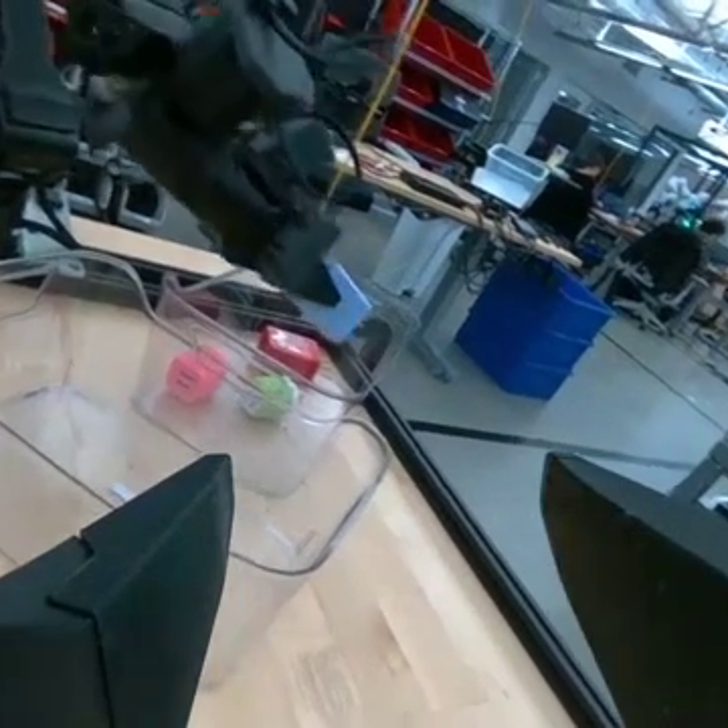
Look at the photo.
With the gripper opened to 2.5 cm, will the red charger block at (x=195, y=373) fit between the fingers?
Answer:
nope
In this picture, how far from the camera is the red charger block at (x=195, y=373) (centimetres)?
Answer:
~48.7 cm
